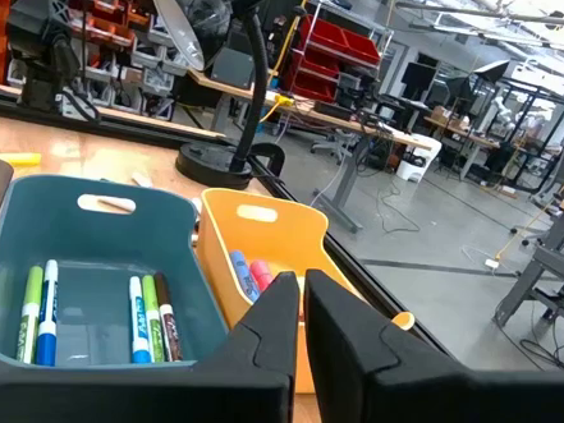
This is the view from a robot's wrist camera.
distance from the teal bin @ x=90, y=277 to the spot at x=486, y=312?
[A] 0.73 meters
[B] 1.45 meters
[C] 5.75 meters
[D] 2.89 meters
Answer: [D]
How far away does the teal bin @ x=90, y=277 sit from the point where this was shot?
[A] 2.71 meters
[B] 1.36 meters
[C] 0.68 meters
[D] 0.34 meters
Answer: [D]
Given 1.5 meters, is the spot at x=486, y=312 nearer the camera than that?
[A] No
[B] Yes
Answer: [A]
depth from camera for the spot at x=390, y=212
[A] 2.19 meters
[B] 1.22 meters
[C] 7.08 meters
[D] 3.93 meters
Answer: [D]
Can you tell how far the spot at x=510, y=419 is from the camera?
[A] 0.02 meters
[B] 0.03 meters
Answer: [B]
